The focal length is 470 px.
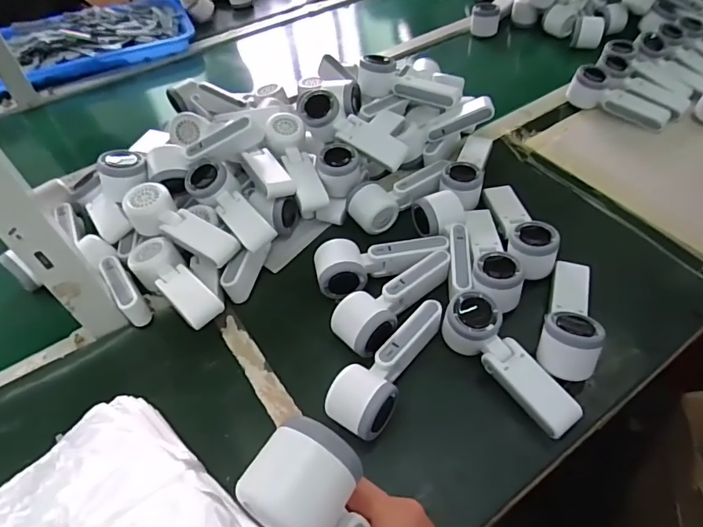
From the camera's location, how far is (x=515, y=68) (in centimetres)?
111.0

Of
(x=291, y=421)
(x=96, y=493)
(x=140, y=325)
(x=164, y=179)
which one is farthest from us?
(x=164, y=179)

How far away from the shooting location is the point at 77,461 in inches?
17.20

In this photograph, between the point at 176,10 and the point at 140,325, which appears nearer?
the point at 140,325

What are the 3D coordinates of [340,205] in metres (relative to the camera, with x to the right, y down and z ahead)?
(-0.014, -0.081, 0.654)

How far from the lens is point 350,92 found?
705mm

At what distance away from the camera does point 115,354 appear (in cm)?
55.9

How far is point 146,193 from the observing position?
61.5 cm

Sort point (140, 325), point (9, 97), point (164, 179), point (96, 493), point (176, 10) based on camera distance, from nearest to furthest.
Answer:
point (96, 493) < point (140, 325) < point (164, 179) < point (9, 97) < point (176, 10)

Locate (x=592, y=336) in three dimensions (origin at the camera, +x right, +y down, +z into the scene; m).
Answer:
(0.242, 0.074, 0.464)

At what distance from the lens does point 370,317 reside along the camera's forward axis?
0.505 meters

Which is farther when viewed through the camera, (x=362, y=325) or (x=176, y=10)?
(x=176, y=10)

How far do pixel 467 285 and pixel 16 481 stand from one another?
1.561 feet

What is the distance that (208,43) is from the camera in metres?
1.098

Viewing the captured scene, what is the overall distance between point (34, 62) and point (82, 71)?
0.118m

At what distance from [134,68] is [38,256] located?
2.457 feet

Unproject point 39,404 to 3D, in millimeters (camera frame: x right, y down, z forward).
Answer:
(-333, 151, 523)

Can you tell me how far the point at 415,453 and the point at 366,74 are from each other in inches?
21.83

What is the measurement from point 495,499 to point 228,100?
2.217 ft

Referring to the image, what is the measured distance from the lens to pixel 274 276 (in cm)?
61.9

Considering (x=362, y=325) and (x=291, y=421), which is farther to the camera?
(x=362, y=325)

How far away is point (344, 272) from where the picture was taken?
56.2 cm

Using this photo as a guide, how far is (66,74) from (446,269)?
0.932 meters
